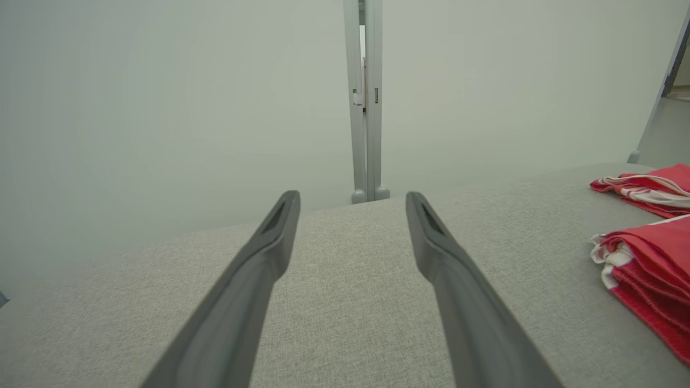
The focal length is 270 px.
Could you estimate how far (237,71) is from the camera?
0.547 metres

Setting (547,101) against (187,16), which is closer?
(187,16)

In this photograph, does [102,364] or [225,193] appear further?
[225,193]

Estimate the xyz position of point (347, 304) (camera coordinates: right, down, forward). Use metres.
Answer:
(0.002, 0.108, 0.233)

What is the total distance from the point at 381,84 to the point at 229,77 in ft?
1.106

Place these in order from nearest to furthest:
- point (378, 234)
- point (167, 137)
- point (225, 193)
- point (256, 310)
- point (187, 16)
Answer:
1. point (256, 310)
2. point (378, 234)
3. point (187, 16)
4. point (167, 137)
5. point (225, 193)

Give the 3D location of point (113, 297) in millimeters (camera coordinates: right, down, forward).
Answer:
(-242, 119, 263)

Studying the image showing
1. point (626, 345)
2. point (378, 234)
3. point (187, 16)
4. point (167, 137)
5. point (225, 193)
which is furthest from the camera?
point (225, 193)

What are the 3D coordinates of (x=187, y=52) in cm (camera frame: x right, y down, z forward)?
(-31.5, -26.3, 51.4)

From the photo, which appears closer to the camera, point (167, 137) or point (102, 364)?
point (102, 364)

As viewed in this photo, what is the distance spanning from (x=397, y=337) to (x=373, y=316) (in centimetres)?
2.6

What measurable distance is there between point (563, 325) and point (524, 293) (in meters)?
0.035

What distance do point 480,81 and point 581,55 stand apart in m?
0.314

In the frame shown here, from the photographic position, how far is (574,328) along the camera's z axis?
19.8 cm

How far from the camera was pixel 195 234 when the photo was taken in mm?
370

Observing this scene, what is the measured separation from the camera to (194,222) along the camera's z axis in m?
0.666

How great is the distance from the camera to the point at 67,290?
28.1cm

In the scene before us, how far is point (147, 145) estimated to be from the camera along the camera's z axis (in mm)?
570

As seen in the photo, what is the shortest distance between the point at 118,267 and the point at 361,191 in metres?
0.534

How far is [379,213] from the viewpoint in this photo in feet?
1.259

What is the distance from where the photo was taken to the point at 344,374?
182mm

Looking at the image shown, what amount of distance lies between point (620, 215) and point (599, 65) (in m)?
0.647

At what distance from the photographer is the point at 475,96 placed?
0.677m
